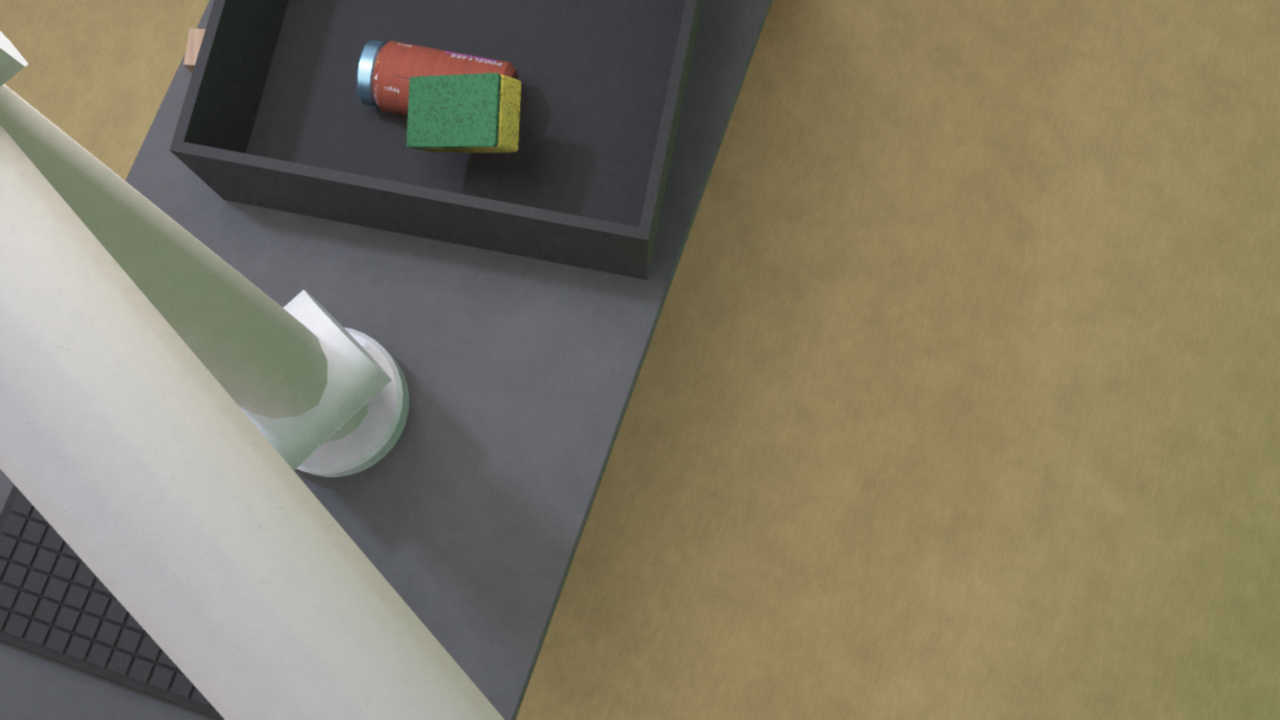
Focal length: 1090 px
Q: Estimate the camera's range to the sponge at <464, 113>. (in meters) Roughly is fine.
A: The depth is 0.9 meters.
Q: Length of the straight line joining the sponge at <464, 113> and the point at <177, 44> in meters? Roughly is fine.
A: About 1.1 meters apart.
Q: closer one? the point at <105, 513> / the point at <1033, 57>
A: Pretty sure it's the point at <105, 513>.
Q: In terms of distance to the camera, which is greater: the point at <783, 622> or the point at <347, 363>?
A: I'd go with the point at <783, 622>.
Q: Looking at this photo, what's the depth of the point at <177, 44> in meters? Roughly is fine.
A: It's 1.8 meters away.
